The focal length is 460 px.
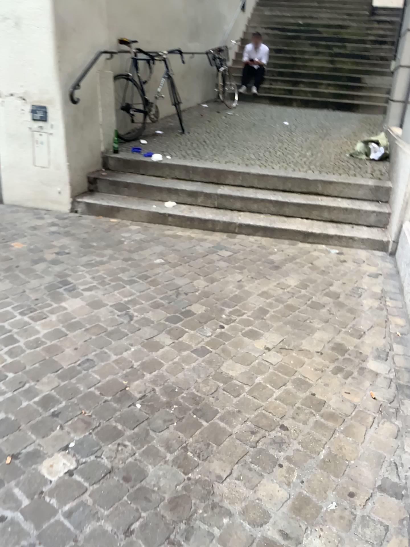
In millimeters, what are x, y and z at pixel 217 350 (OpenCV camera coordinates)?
(66, 399, 2195)

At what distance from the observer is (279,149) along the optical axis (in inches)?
195

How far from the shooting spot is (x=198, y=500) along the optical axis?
1.43 m

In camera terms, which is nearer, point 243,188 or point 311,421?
point 311,421

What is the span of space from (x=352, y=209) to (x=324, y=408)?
240 cm

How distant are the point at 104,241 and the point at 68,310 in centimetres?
104

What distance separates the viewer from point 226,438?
65.6 inches

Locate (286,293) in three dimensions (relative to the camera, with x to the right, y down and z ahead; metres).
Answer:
(0.50, 0.15, 2.78)

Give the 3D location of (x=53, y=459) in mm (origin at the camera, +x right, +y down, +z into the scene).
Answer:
(-509, 648, 1539)

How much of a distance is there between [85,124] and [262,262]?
2.17 m

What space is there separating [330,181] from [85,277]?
7.62ft

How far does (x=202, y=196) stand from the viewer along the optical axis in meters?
4.12

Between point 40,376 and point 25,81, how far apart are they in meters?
2.73

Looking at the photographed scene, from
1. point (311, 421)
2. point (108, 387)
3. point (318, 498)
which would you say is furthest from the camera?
point (108, 387)

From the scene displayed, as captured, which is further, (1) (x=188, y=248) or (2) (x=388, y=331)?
(1) (x=188, y=248)

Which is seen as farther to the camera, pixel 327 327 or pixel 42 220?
pixel 42 220

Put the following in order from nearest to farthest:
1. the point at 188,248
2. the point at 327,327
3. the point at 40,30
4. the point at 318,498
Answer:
the point at 318,498 → the point at 327,327 → the point at 188,248 → the point at 40,30

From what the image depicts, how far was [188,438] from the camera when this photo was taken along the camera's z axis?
166 centimetres

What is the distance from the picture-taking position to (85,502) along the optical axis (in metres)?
1.40

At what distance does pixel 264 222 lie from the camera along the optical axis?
3764 millimetres

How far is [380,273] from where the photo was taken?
3.16 meters

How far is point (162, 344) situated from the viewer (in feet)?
7.28

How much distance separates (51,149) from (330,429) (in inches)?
128
